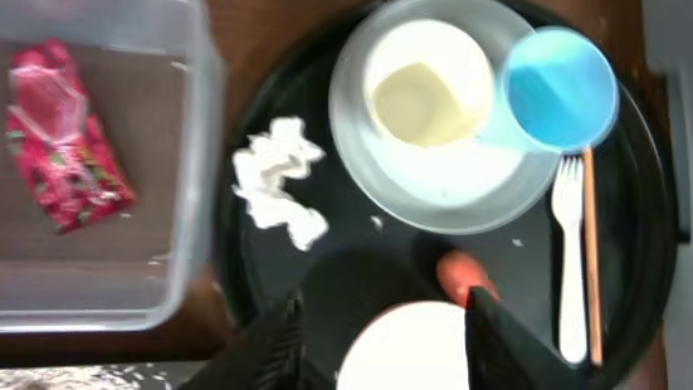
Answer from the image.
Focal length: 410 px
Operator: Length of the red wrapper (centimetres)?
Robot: 12.6 centimetres
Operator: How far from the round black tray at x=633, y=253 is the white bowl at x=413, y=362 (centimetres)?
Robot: 20.9 centimetres
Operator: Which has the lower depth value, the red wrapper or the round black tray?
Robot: the red wrapper
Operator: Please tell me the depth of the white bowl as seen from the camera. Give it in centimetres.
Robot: 29.1 centimetres
